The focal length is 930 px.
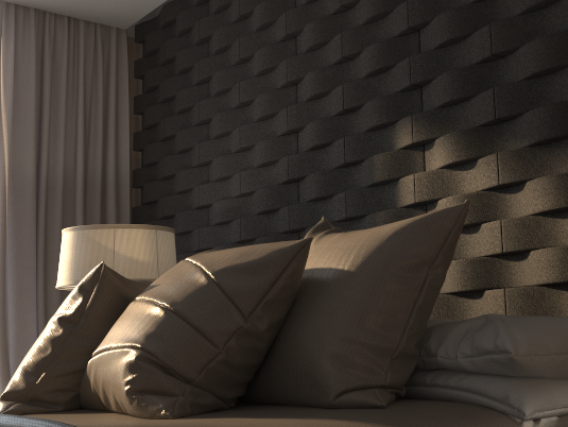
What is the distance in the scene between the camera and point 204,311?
2.21m

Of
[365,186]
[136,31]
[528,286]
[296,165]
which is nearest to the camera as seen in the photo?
[528,286]

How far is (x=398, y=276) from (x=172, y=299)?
0.53 m

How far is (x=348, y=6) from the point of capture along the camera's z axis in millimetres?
3477

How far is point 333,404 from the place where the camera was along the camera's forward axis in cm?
207

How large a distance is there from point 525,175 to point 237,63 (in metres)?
1.92

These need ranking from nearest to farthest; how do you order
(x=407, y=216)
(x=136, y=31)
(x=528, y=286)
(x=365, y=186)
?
(x=528, y=286) → (x=407, y=216) → (x=365, y=186) → (x=136, y=31)

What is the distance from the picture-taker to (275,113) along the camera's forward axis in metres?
3.88

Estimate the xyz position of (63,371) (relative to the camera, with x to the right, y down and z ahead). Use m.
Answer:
(-0.56, 0.40, 2.54)

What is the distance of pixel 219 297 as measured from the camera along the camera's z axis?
2.22 meters

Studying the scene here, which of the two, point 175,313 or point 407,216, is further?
point 407,216

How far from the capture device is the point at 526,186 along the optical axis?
2612 millimetres

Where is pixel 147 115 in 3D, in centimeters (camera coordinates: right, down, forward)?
(-70, -51, 500)

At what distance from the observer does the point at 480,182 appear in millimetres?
2778

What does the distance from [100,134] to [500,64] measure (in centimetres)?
288

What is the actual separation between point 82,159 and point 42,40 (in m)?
0.66

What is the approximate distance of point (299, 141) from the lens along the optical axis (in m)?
3.75

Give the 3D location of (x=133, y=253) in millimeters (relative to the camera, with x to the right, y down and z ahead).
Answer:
(-565, 149, 3714)

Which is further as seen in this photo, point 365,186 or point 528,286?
point 365,186

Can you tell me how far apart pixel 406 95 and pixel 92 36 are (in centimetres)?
258

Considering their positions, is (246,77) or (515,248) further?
(246,77)

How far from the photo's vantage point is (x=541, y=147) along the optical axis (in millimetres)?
2575

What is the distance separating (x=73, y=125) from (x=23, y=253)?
0.75 m
